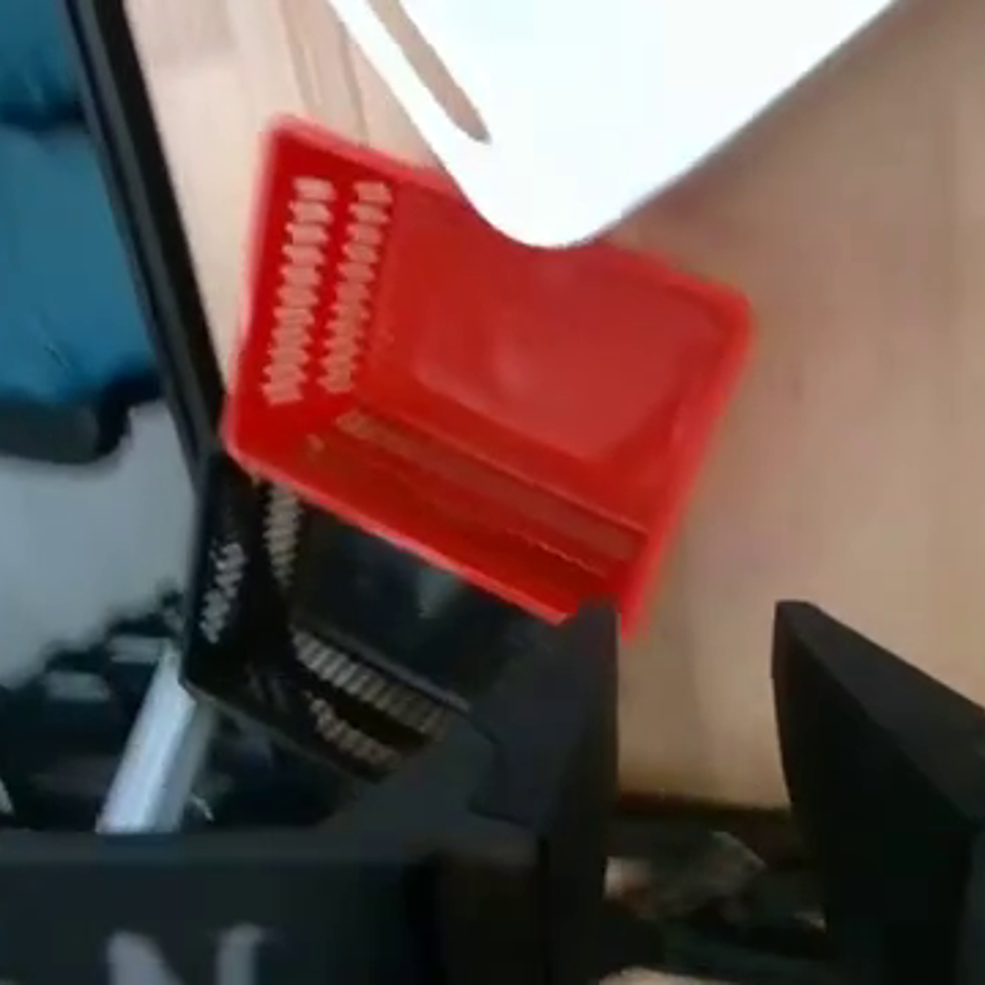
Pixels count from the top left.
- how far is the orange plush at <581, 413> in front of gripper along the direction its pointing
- I don't see an orange plush.
- Locate a red basket and estimate the distance from the camera (meters).
- <485, 384>, 0.326m
